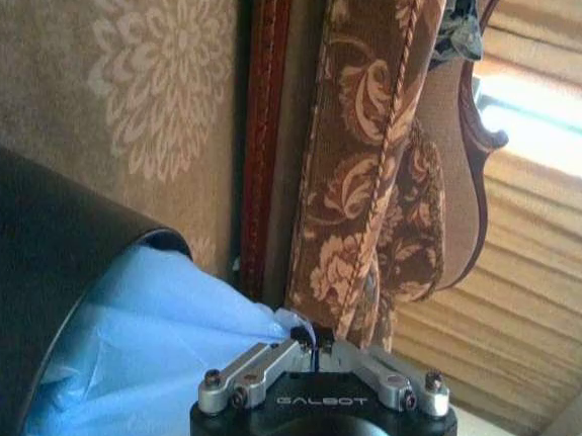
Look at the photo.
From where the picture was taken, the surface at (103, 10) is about 48.0 cm away.
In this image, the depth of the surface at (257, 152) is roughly 88.3 cm.
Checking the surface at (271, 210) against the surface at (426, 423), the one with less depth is the surface at (426, 423).
